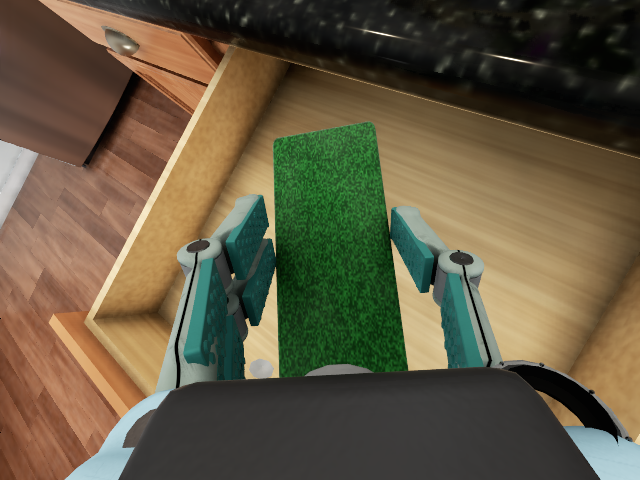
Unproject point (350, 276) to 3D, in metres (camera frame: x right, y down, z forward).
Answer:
(0.017, 0.020, 0.144)

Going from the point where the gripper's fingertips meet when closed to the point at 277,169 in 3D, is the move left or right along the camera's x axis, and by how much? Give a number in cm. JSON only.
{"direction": "left", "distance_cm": 3.2}

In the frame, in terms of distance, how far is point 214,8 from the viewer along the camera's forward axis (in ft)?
0.714

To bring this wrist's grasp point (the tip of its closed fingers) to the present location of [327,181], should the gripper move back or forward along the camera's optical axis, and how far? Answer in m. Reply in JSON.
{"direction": "forward", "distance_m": 0.027}

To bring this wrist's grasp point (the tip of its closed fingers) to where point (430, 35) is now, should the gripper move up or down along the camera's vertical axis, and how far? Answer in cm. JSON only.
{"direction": "up", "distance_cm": 11.6}

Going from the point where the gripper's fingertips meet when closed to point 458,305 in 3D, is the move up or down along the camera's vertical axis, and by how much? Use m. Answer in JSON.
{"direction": "down", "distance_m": 0.018}

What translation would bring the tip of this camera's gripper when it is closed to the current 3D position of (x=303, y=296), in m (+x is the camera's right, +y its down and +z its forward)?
(-0.015, 0.030, 0.014)

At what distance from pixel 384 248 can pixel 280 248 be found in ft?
0.194

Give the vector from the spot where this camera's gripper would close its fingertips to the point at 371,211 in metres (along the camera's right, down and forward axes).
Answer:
(0.024, -0.017, 0.018)

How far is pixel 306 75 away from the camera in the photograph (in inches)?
15.39

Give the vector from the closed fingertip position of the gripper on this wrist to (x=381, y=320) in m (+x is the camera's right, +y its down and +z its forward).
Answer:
(0.026, 0.040, 0.004)

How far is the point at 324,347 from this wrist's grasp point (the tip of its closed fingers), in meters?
0.055

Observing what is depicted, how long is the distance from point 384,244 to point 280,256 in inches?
2.33

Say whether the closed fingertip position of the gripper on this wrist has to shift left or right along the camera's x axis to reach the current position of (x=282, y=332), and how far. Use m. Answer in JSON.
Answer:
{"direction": "left", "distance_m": 0.026}

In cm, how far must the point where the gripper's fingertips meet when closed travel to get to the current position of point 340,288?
2.8

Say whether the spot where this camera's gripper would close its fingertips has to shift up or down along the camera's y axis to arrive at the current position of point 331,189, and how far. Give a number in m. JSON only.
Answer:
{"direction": "up", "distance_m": 0.031}

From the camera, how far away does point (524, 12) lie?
0.443ft

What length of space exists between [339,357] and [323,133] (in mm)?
131

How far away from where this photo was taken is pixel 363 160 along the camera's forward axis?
0.520ft

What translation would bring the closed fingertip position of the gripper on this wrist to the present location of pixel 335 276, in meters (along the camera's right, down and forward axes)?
(0.003, 0.019, 0.013)
